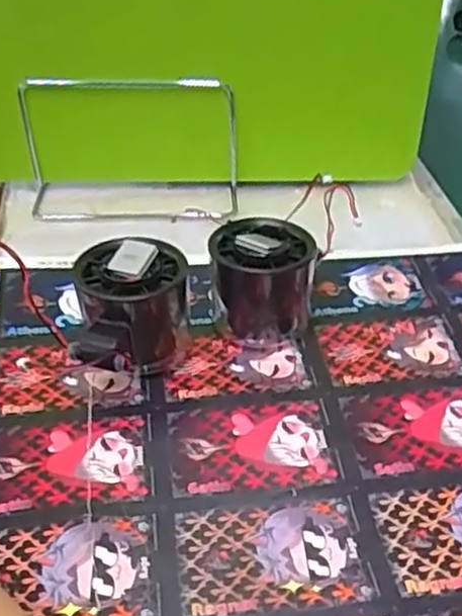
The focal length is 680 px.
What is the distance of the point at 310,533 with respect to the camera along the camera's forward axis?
29.2 cm

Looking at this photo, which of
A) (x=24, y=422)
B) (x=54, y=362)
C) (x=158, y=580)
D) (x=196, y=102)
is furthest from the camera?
(x=196, y=102)

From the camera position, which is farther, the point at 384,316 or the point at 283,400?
the point at 384,316

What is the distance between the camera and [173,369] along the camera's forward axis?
38.3cm

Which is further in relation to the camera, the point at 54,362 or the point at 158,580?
the point at 54,362

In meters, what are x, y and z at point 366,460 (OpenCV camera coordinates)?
(0.067, 0.076, 0.327)

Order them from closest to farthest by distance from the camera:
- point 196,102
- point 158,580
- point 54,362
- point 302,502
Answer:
point 158,580
point 302,502
point 54,362
point 196,102

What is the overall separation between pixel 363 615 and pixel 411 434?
110 millimetres

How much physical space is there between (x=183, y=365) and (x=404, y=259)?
0.599ft

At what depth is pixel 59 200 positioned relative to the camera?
551 mm

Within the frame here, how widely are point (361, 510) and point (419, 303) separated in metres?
0.170

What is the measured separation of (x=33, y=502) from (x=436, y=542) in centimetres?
18.5

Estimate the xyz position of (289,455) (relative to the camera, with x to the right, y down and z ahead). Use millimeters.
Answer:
(29, 73, 330)

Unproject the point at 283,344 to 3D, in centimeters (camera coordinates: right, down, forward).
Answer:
(3.1, 2.3, 39.9)

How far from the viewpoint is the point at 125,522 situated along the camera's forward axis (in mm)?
296

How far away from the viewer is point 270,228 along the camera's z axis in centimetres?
40.3

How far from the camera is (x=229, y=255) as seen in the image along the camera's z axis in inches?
15.02

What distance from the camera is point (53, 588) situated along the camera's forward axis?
26.9 centimetres

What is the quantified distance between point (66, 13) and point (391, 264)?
0.870 ft

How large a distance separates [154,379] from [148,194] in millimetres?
222

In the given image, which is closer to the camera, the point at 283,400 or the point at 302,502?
the point at 302,502

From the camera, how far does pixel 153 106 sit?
0.553 m

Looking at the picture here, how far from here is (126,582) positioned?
27.0 cm
